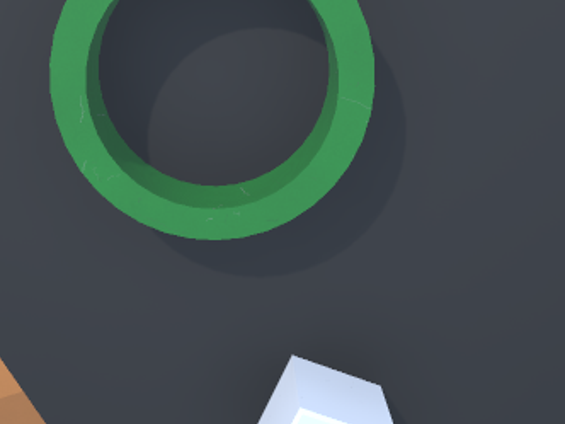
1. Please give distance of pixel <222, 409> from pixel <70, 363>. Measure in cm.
6.3 centimeters
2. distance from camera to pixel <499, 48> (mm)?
254 millimeters
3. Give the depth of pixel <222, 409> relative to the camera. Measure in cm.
29.4 centimeters
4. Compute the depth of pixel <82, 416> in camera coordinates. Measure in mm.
292 millimeters
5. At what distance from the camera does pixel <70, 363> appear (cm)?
28.3 centimeters
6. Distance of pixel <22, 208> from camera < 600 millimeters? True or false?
true
